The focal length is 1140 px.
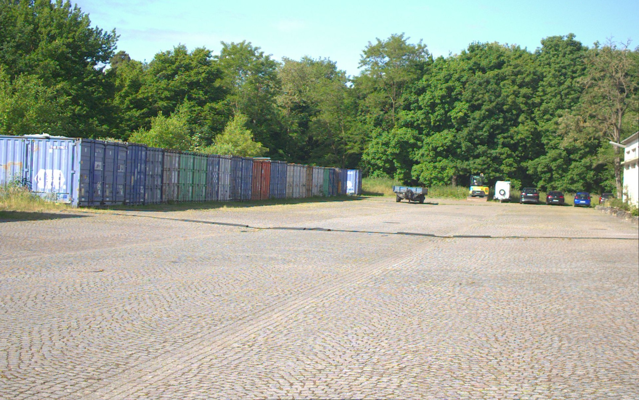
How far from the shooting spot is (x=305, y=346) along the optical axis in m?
11.0

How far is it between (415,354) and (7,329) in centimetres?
395

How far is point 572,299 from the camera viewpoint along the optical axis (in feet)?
52.1

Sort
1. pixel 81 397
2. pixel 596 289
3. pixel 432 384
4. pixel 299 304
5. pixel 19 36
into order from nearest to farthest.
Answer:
pixel 81 397, pixel 432 384, pixel 299 304, pixel 596 289, pixel 19 36

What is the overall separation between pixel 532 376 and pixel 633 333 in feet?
11.4

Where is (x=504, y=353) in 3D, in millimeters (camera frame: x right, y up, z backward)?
(1749, -1460, -10659)

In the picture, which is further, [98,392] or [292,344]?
[292,344]

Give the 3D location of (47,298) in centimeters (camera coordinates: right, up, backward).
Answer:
(-327, -123, -1380)

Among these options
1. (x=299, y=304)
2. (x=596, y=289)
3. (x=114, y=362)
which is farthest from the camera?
(x=596, y=289)

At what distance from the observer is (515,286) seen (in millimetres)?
17701

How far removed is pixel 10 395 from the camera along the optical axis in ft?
26.9

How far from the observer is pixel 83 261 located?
19.8 meters

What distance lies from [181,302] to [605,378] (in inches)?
249

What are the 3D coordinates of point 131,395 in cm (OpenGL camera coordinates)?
(-138, -147, -849)

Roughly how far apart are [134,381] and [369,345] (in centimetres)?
280

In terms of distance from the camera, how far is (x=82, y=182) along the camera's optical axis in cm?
4211

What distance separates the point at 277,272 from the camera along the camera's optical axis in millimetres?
18984

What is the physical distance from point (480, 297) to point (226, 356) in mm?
6361

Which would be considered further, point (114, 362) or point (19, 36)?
point (19, 36)

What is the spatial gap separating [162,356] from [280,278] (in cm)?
778

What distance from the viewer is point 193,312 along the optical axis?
43.2ft

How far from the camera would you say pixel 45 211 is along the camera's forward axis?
3701 cm

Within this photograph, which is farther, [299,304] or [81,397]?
[299,304]
